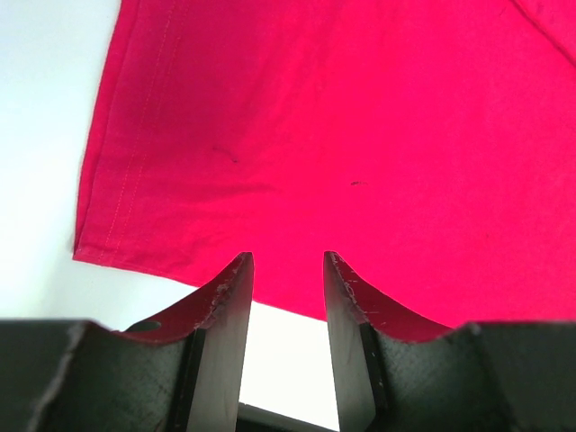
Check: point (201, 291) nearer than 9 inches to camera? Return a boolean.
True
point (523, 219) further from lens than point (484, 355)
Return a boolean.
True
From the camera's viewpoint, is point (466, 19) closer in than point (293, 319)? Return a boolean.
True
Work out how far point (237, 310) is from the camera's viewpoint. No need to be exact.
Approx. 4 inches.
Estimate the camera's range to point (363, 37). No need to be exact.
Approx. 8 inches.
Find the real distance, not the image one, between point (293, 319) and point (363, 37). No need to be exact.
Approx. 7 inches.
